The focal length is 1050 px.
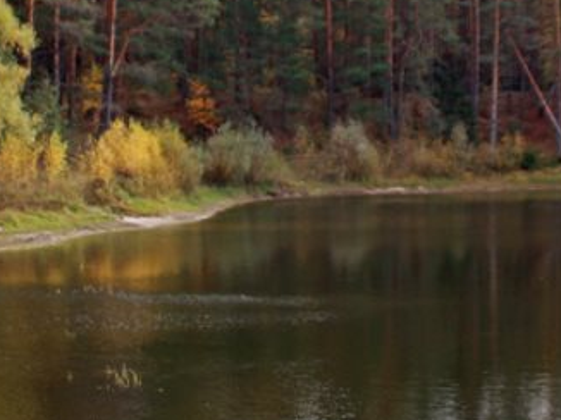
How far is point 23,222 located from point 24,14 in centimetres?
1729

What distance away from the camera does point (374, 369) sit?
51.4ft

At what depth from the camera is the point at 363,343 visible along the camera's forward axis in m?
17.5

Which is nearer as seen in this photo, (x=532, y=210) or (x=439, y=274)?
(x=439, y=274)

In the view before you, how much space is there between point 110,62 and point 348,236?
18.0 meters

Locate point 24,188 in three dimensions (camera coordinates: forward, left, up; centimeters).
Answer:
(3328, 821, 69)

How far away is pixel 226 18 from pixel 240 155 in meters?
18.7

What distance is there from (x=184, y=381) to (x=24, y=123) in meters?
11.9

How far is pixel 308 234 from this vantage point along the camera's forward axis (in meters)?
34.0

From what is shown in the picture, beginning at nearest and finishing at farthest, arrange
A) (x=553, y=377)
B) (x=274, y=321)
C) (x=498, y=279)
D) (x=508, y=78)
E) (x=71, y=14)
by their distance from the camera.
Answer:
1. (x=553, y=377)
2. (x=274, y=321)
3. (x=498, y=279)
4. (x=71, y=14)
5. (x=508, y=78)

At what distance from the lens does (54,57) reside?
165 ft

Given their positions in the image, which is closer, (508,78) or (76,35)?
(76,35)

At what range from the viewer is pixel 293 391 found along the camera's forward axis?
14.2 m

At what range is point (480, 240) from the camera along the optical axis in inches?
1303

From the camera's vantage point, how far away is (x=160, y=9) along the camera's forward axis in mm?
53621

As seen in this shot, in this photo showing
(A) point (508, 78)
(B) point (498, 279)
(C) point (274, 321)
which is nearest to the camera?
(C) point (274, 321)

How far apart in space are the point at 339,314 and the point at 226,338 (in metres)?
3.30

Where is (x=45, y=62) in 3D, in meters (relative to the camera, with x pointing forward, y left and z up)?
(54.43, 12.43, 7.77)

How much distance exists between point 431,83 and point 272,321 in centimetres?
4756

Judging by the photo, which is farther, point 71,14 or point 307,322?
point 71,14

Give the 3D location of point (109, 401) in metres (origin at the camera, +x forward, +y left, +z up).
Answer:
(13.47, 2.19, -2.44)

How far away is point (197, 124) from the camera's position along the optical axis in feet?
200

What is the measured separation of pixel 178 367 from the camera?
15428mm
